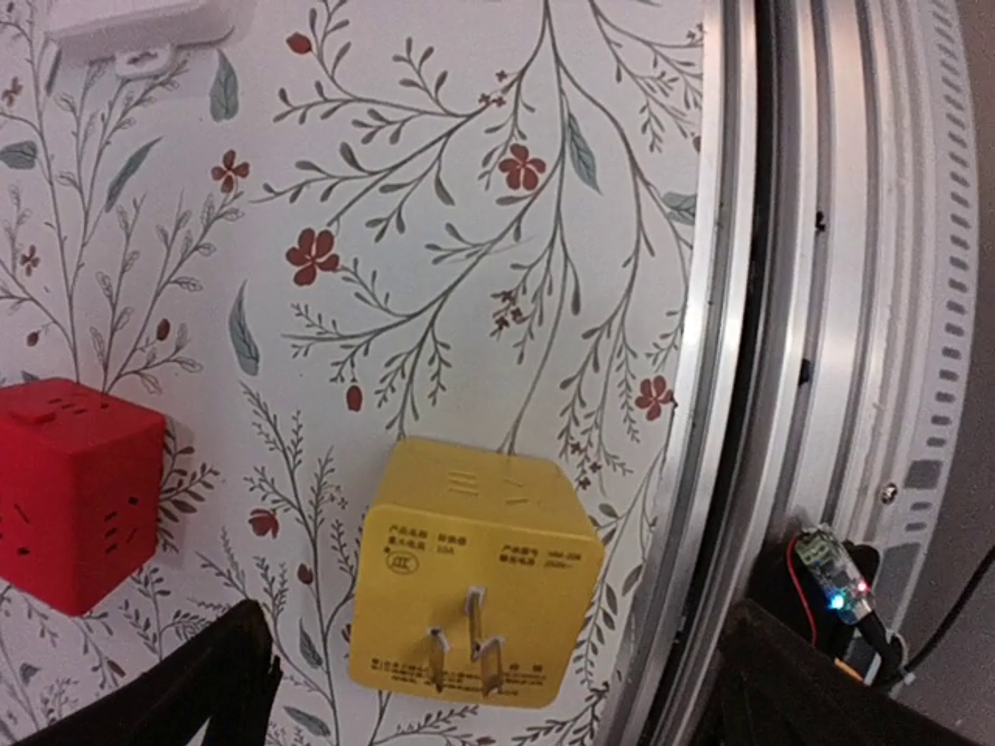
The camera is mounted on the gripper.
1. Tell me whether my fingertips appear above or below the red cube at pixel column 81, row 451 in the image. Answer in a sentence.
The fingertips appear below the red cube at pixel column 81, row 451 in the image.
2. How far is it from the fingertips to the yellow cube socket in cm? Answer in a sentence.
The gap is 3.0 cm.
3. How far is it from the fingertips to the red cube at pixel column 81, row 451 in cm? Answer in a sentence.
The gap is 12.5 cm.
